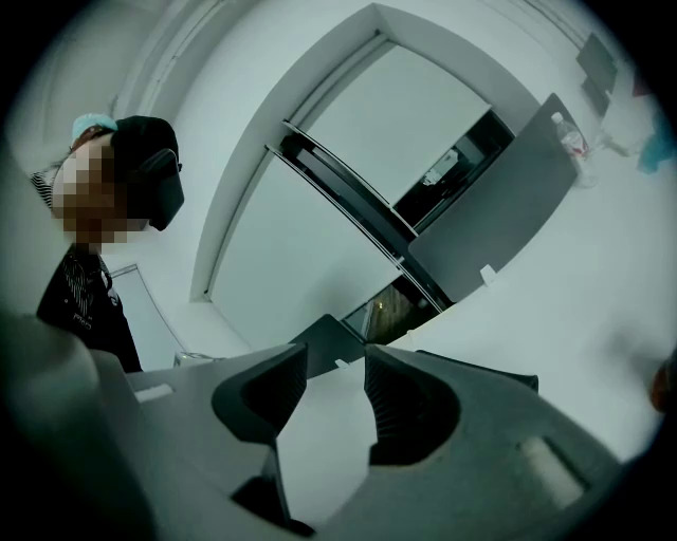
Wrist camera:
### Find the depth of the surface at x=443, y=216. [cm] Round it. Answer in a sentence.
The surface at x=443, y=216 has a depth from the camera of 31cm.

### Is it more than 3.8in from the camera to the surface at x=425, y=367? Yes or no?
no

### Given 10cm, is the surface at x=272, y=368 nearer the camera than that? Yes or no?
yes

